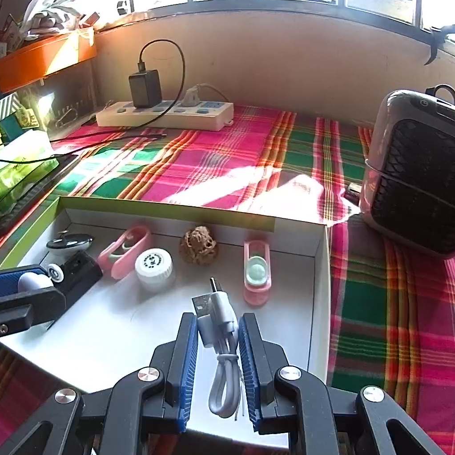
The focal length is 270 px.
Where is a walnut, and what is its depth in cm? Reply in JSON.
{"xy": [198, 246], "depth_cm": 19.0}
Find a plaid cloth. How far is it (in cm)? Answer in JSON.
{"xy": [443, 334], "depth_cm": 15.0}
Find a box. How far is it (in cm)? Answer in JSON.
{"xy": [109, 334], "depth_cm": 17.3}
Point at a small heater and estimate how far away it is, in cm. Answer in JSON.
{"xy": [433, 163], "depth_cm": 14.7}
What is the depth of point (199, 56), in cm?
43.0
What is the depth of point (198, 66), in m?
0.447
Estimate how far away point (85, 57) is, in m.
0.419
